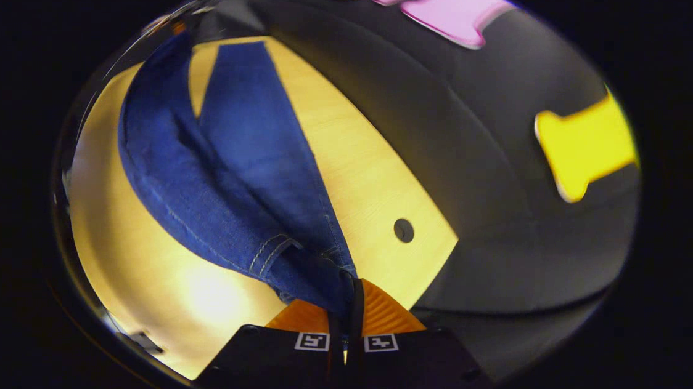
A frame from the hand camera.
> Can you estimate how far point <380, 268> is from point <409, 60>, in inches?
~14.6in
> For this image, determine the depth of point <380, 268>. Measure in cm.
It's 30.0cm away.
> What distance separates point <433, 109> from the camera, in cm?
About 25.3cm.
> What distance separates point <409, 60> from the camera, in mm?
I'd estimate 213mm.
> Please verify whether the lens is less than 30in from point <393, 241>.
yes
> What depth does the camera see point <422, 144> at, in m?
Around 0.335m.
